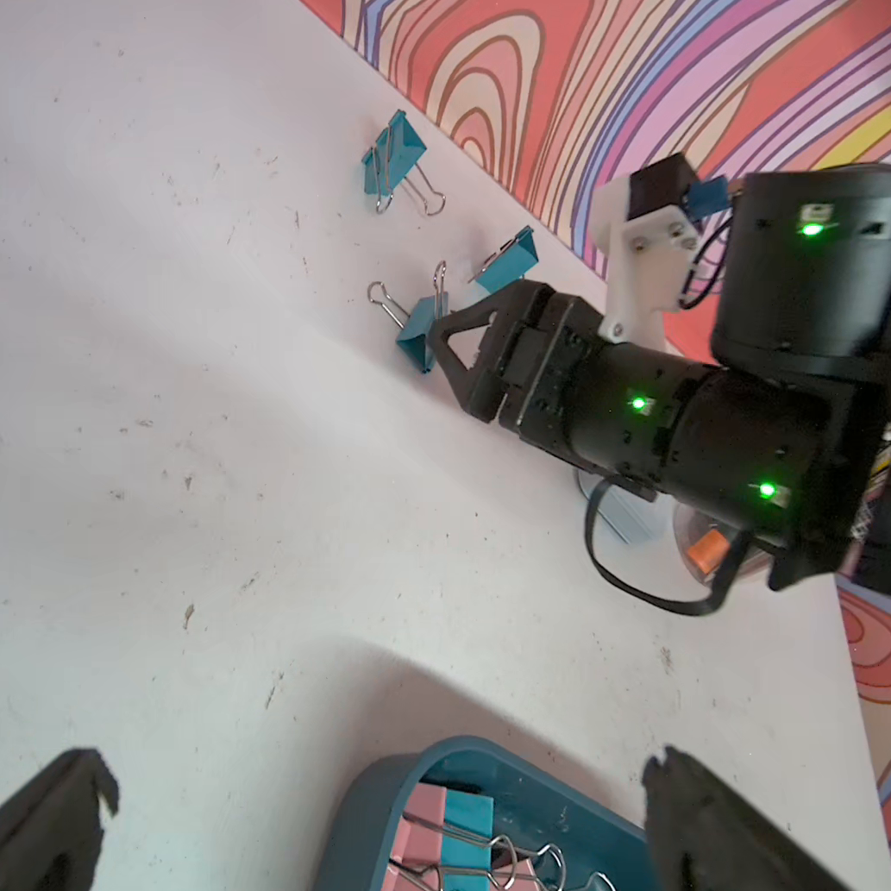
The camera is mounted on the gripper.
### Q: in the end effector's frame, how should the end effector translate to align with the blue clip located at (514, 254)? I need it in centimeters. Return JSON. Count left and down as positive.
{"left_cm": -11.9, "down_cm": -1.5}

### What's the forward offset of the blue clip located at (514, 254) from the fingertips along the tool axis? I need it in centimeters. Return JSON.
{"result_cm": 42.8}

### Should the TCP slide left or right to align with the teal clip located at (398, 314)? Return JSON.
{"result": "right"}

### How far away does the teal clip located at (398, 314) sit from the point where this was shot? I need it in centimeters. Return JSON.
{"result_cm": 43.1}

